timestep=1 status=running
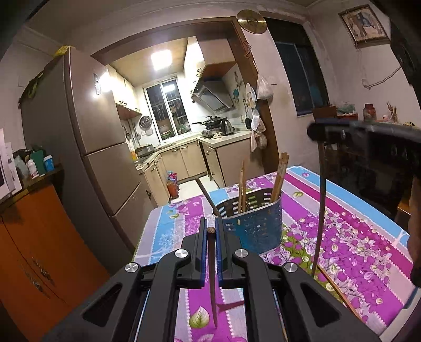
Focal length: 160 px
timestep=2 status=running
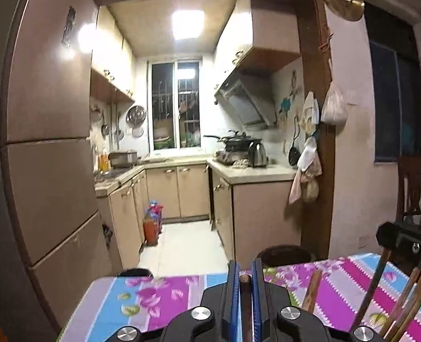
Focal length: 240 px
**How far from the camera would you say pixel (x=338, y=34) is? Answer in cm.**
The camera is 118.8 centimetres from pixel (x=338, y=34).

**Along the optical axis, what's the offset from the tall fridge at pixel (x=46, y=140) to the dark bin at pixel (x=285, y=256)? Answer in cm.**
85.5 centimetres.

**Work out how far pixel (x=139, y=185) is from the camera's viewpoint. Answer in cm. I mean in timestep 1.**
The camera is 117.8 centimetres from pixel (x=139, y=185).

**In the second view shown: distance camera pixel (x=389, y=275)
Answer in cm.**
Its depth is about 41.5 centimetres.

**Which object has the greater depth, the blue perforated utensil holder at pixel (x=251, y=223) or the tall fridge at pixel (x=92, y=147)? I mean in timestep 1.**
The tall fridge is deeper.

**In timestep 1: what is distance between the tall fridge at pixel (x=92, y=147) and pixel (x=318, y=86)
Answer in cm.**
Best guess: 247.2 centimetres.

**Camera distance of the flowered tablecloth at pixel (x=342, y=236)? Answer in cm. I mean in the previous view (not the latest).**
The camera is 28.7 centimetres from the flowered tablecloth at pixel (x=342, y=236).

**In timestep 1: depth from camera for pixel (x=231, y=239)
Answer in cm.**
About 9.5 centimetres from the camera.

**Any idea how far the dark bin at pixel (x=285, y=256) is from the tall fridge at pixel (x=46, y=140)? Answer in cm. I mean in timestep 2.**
Around 153.8 centimetres, point to point.

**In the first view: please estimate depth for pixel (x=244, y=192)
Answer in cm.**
Around 35.9 centimetres.

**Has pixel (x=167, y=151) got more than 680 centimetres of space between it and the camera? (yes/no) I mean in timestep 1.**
no

